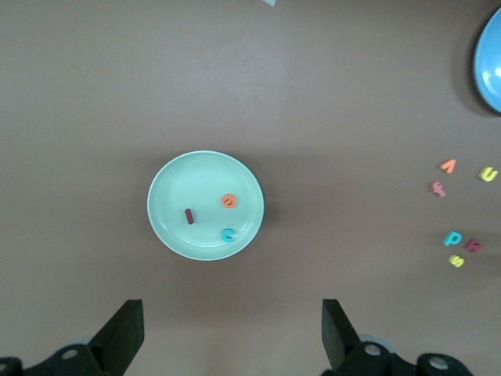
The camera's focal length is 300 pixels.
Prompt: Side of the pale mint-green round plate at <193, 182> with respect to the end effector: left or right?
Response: Left

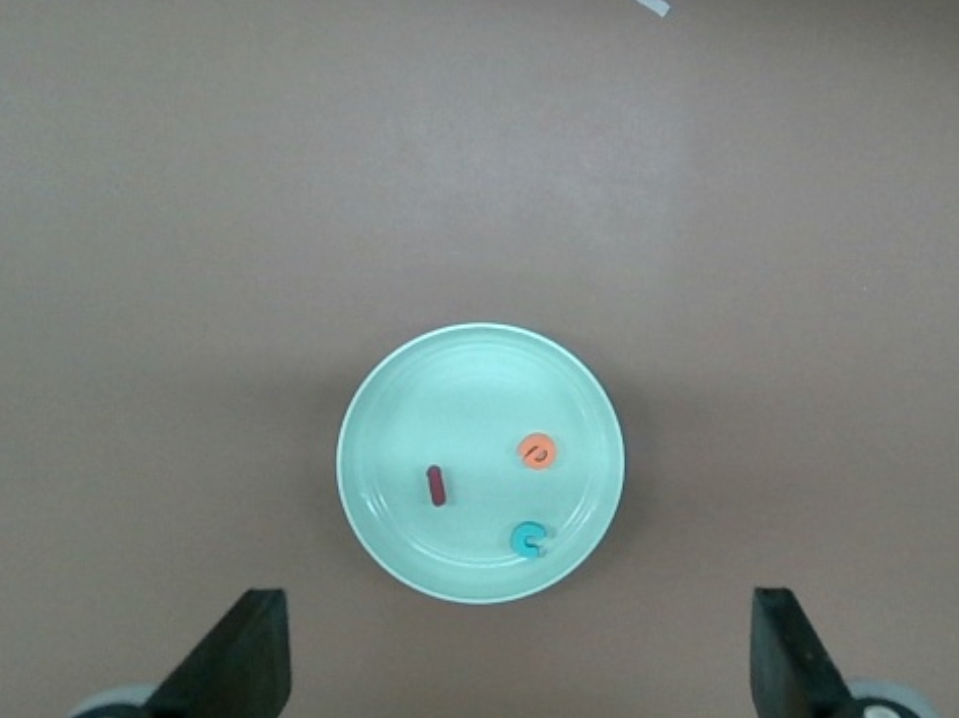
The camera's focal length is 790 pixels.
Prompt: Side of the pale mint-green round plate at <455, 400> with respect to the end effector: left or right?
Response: Left

